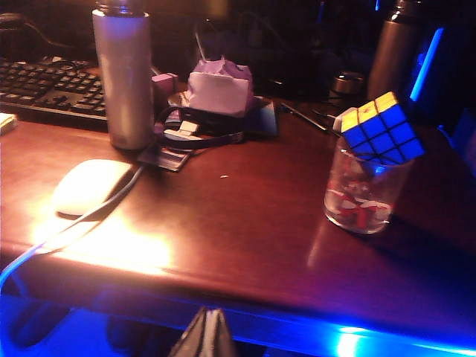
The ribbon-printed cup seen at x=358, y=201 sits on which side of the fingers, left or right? right
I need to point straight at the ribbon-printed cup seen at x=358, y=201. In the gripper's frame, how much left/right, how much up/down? Shift 127 mm right and 113 mm down.
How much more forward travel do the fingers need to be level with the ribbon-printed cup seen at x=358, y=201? 236 mm along the approach axis.
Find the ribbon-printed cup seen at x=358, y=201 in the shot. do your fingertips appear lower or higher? In the shot, the fingertips appear lower than the ribbon-printed cup seen at x=358, y=201.
